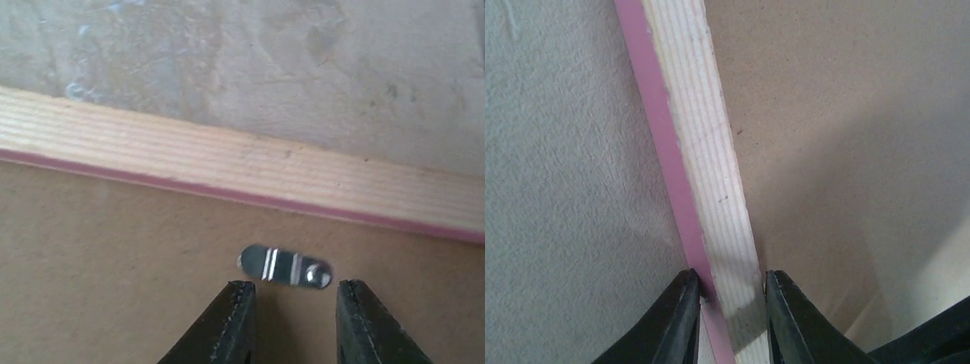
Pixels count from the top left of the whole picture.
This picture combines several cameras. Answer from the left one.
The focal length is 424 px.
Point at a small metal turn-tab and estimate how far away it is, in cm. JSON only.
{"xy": [285, 266], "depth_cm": 11.2}
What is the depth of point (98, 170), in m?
0.110
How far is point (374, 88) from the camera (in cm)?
13.8
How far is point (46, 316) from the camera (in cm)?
9.9
